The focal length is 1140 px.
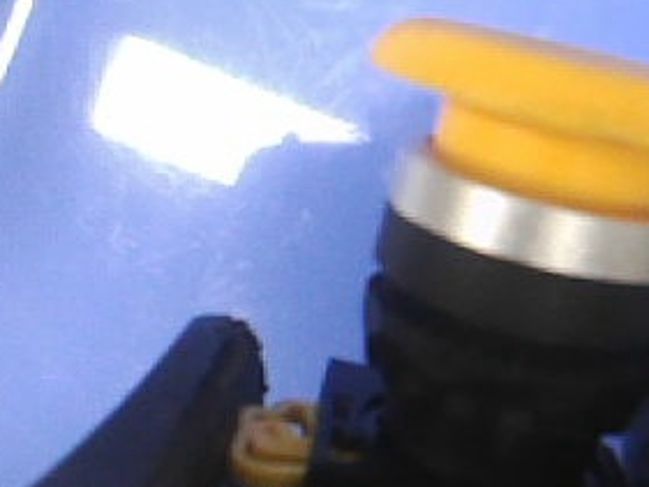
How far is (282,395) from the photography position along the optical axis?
0.196 meters

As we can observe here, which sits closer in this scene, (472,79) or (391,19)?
(472,79)

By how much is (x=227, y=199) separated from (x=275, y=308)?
2.0cm

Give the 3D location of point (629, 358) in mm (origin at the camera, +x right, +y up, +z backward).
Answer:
(27, -10, -101)

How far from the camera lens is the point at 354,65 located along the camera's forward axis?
7.52 inches

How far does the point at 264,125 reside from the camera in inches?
7.58

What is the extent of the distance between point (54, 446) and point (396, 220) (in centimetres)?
11.1

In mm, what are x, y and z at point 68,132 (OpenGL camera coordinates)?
(-42, 19, -194)

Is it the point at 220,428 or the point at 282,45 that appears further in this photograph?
the point at 282,45

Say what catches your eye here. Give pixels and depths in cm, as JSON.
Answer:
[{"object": "button", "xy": [506, 328], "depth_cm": 9.9}]

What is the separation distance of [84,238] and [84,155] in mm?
14

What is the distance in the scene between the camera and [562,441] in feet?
0.283

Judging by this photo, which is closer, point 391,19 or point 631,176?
point 631,176

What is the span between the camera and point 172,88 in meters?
0.193

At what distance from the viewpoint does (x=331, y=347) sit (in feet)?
0.637

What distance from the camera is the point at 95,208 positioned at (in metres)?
0.195

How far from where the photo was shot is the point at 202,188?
0.194 m

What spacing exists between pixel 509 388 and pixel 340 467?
0.062ft
